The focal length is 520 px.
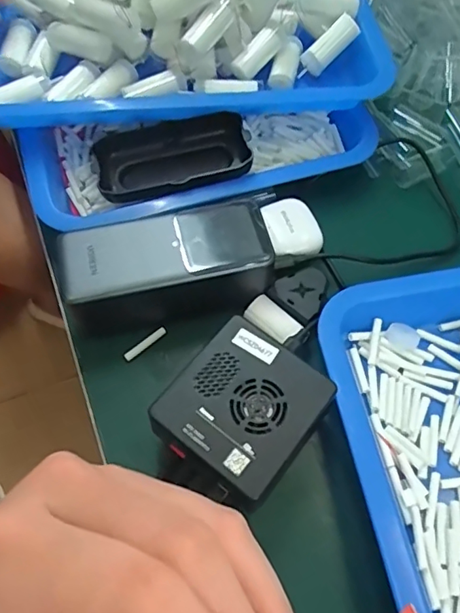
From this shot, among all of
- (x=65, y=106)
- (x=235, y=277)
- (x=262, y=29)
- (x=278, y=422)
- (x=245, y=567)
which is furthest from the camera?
(x=262, y=29)

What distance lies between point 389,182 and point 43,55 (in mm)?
292

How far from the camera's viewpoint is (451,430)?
30.1cm

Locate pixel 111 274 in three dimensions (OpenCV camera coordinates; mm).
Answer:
(-70, -19, 309)

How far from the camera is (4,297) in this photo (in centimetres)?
108.1

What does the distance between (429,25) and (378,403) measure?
36.6 cm

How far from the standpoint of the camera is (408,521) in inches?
10.73

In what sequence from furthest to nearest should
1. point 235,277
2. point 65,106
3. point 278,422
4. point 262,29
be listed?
point 262,29, point 65,106, point 235,277, point 278,422

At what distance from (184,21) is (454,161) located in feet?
0.787

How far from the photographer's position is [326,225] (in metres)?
0.429

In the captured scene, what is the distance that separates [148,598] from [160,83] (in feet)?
1.208

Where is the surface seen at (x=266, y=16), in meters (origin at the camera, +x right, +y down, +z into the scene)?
(0.029, -0.230, 0.402)

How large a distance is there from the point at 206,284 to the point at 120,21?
0.677 ft

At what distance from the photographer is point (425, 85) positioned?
44.4 centimetres

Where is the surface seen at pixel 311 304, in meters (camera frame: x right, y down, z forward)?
(0.054, -0.002, 0.341)

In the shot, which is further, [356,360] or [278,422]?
[356,360]

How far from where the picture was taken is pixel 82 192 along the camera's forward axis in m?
0.386

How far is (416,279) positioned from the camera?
13.00 inches

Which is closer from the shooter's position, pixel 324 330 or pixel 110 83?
pixel 324 330

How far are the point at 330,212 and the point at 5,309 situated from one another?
88.5cm

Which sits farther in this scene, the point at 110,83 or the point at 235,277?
the point at 110,83

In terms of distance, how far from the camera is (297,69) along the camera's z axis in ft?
1.353

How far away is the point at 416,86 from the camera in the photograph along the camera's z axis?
0.445m
